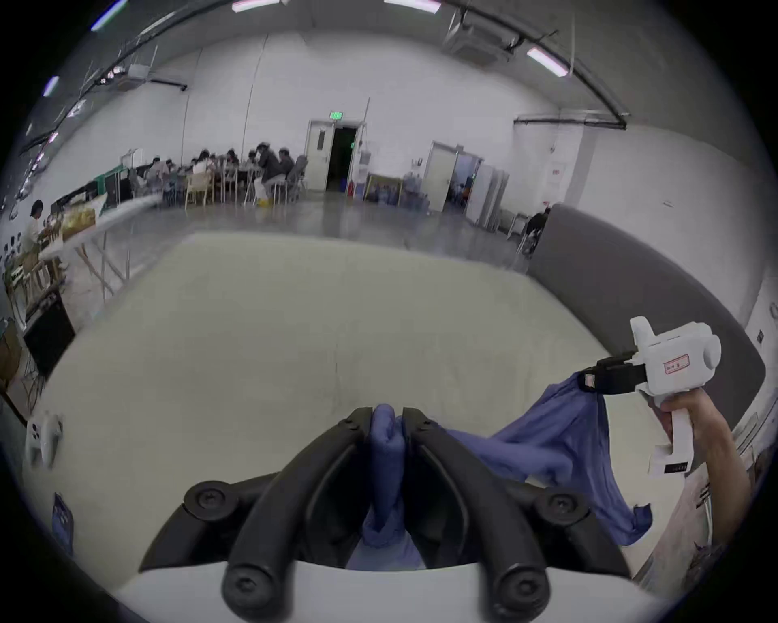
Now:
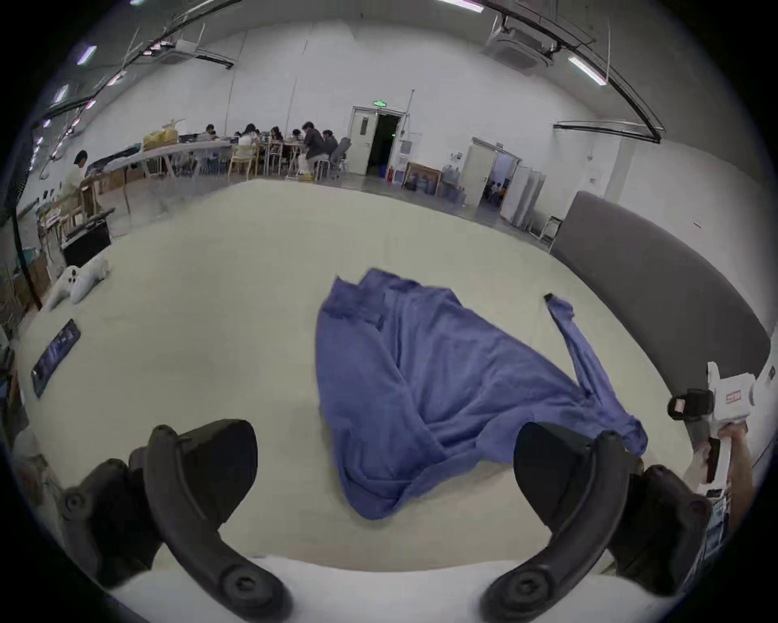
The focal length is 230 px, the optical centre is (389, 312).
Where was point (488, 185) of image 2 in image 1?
[451, 187]
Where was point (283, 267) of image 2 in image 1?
[211, 432]
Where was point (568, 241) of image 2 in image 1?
[545, 263]
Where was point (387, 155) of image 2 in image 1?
[346, 168]
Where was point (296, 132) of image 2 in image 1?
[251, 153]
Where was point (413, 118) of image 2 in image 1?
[370, 127]
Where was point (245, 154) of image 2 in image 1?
[200, 183]
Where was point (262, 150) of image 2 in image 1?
[218, 176]
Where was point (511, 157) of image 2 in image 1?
[472, 157]
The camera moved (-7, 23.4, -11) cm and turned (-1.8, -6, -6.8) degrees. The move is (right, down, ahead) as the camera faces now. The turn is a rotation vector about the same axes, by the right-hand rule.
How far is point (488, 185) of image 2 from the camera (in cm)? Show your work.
Same point in image 1: (451, 187)
Lens distortion: too large to triangulate
Estimated depth ≈ 626.4 cm
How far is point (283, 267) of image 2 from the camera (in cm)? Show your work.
Same point in image 1: (211, 432)
Lens distortion: too large to triangulate
Estimated depth ≈ 40.6 cm
